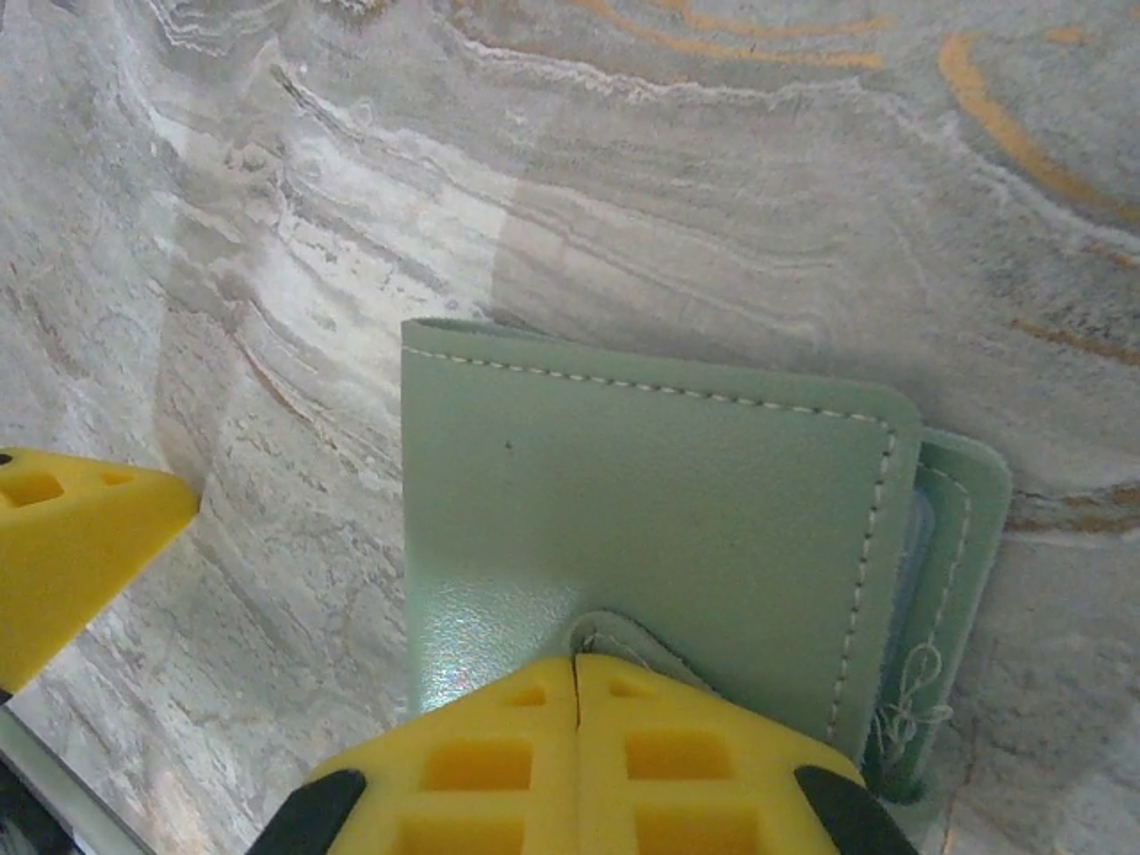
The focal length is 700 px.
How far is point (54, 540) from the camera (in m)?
0.148
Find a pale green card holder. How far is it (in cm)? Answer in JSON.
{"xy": [718, 506], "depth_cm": 8.0}
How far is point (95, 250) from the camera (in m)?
0.173
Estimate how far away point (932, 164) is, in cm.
7.3
